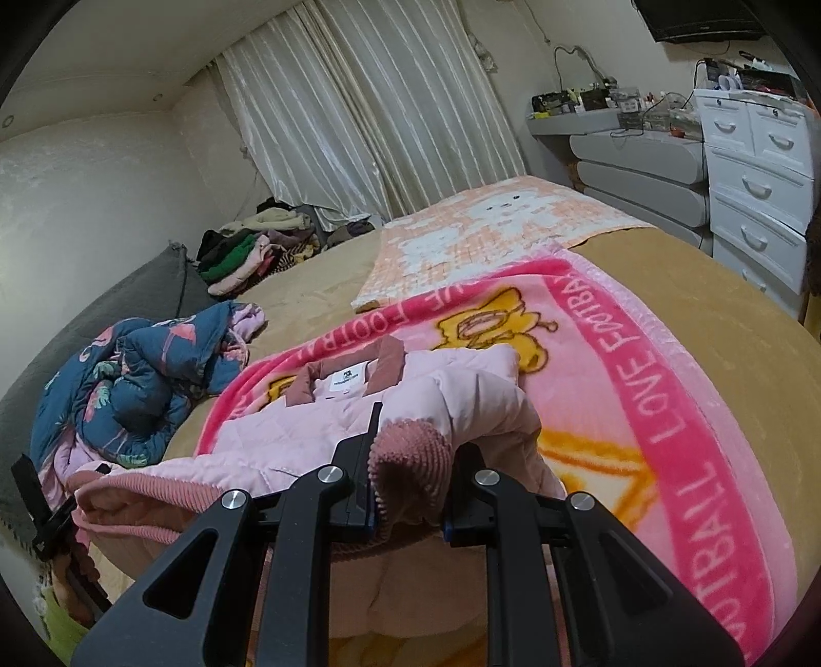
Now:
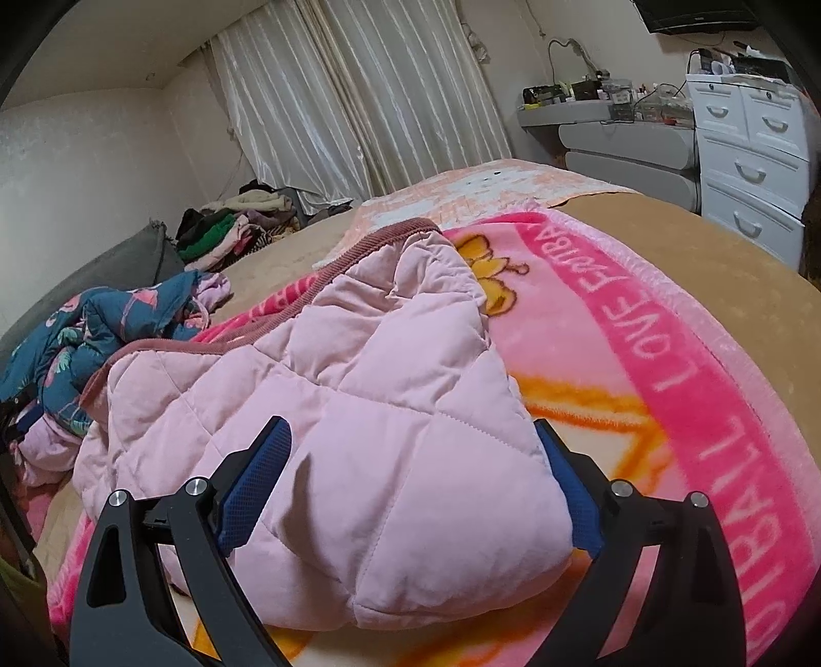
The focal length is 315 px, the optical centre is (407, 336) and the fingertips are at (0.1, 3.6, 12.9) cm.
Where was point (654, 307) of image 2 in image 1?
[658, 368]
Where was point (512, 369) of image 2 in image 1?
[548, 423]
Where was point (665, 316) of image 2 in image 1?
[666, 377]
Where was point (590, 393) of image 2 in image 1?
[604, 445]
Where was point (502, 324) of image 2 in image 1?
[537, 381]
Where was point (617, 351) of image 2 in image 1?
[626, 408]
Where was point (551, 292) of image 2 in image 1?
[576, 351]
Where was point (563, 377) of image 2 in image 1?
[585, 431]
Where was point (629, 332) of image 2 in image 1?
[636, 391]
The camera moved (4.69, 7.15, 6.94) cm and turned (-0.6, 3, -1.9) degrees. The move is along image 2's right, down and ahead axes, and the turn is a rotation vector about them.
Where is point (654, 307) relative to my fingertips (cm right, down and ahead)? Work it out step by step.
Same point in image 1: (658, 368)
Lens distortion: too large to triangulate
Estimated depth ≈ 23.2 cm
Right of the camera ≈ 23.6 cm
Down from the camera ≈ -2.8 cm
From the fingertips = (right, down, depth) − fingertips = (23.6, -2.8, 23.2) − (0.1, 3.6, 12.9) = (23.5, -6.4, 10.3) cm
Between the fingers? no
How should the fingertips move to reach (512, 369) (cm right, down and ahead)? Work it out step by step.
Same point in image 1: (548, 423)
Lens distortion: too large to triangulate
Estimated depth ≈ 25.7 cm
Right of the camera ≈ 9.0 cm
Down from the camera ≈ 2.7 cm
From the fingertips = (right, down, depth) − fingertips = (9.0, 2.7, 25.7) − (0.1, 3.6, 12.9) = (8.9, -0.9, 12.8) cm
Between the fingers? no
